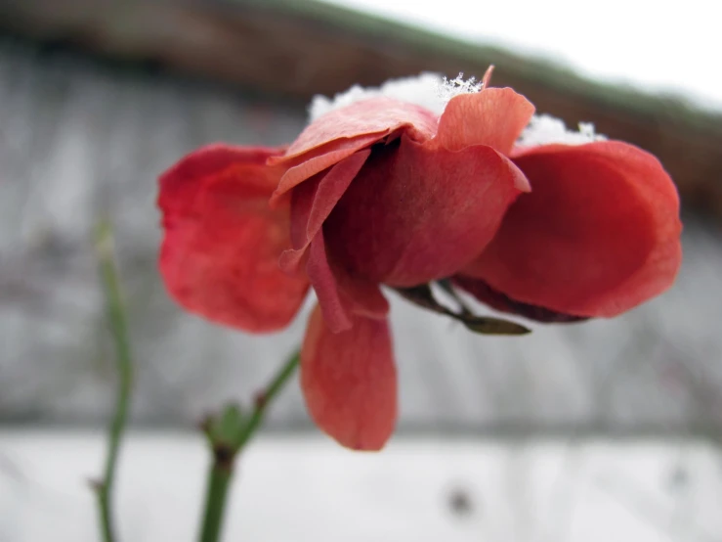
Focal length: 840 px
Q: For a two-finger grasp, how wide is the drooping petal @ (x=587, y=232)?
A: 24 millimeters.
Q: Roughly how long would you say the red flower @ (x=412, y=233) is?
A: 67 millimeters.
Q: How far off is the drooping petal @ (x=587, y=232) from whoever took this picture?
A: 115 millimeters.
